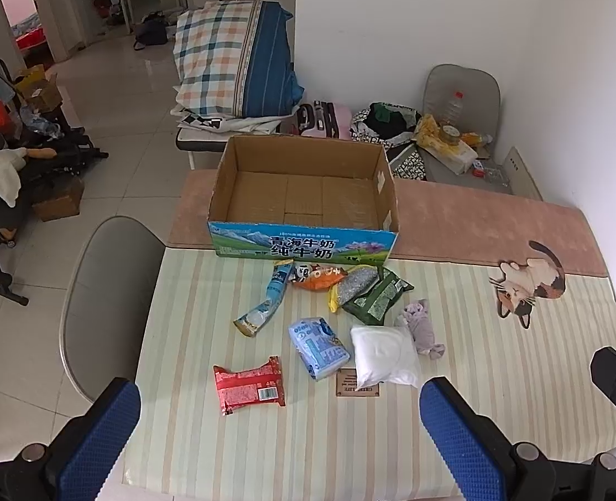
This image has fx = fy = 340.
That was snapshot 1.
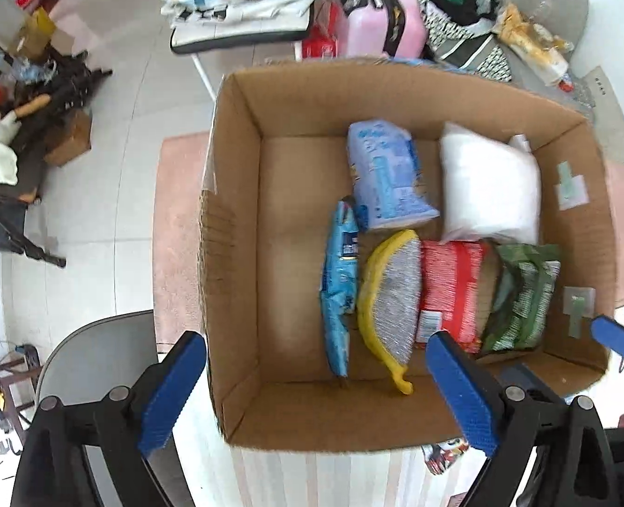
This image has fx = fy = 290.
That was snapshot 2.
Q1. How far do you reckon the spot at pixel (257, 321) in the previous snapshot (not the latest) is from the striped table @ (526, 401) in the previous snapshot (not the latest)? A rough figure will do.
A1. around 54 centimeters

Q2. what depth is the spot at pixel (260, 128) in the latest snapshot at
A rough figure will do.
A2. around 24 centimeters

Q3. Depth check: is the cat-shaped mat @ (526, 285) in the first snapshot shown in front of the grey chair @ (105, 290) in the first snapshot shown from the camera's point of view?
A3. nope

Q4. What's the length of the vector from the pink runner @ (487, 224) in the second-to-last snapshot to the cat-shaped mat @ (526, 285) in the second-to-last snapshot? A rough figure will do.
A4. around 18 centimeters

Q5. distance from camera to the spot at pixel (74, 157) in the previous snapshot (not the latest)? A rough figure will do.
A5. around 156 centimeters

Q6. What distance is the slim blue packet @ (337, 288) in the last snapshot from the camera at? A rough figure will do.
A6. around 23 centimeters

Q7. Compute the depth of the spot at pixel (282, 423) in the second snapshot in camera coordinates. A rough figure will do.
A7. around 17 centimeters

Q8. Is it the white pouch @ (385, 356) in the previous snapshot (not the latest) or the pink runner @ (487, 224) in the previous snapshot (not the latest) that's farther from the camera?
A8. the pink runner

